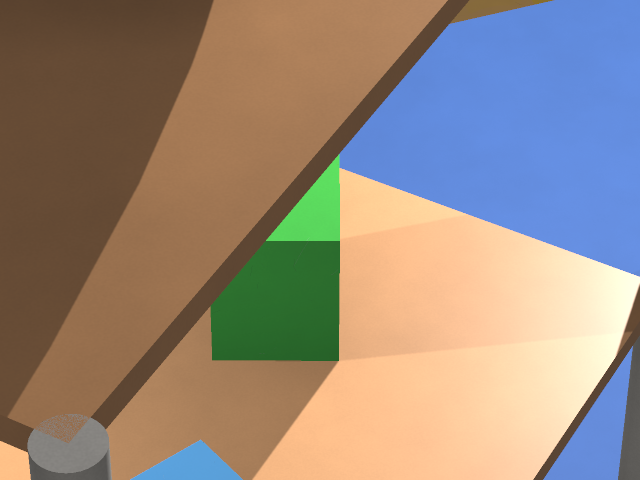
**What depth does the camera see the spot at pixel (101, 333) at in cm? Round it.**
Somewhere near 65 cm.

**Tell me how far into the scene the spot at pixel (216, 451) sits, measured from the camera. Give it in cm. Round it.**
Its depth is about 101 cm.

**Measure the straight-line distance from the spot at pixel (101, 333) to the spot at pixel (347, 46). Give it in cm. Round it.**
I get 13 cm.

